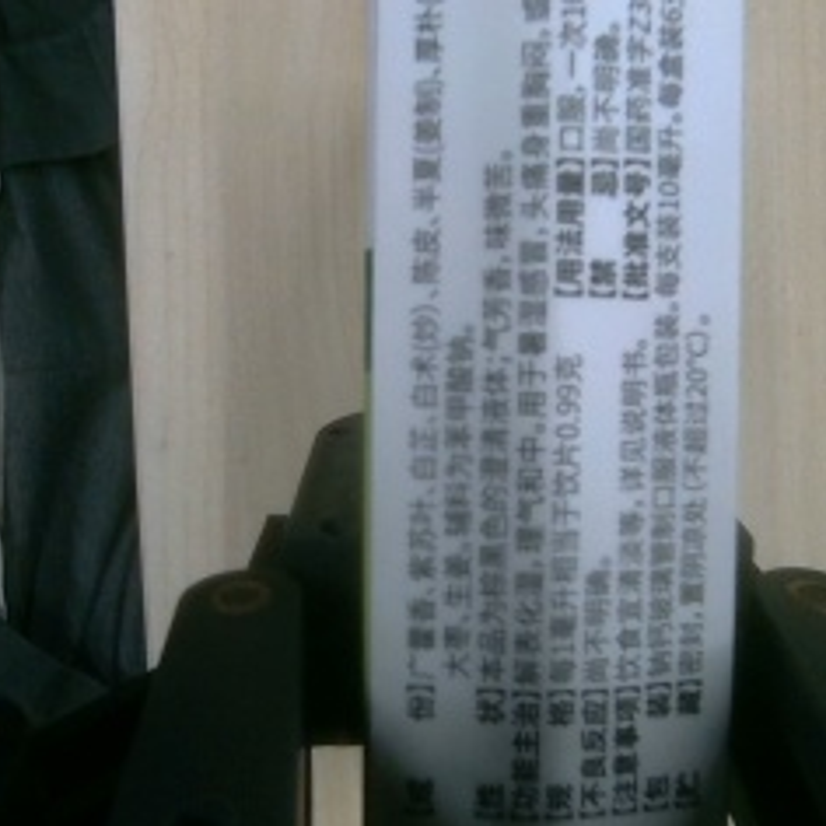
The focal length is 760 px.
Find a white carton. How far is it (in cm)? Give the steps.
Position in the image: (547, 316)
Endpoints: (370, 417), (738, 421)
Apparent size = sqrt((738 - 370)^2 + (421 - 417)^2) = 368 px
Physical size: about 3.3 cm
Distance = focal length * physical size / apparent size = 760 * 3.3 / 368 = 6.8 cm
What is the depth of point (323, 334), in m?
0.148
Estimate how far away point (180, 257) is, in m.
0.145
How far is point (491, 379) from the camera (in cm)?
6.5
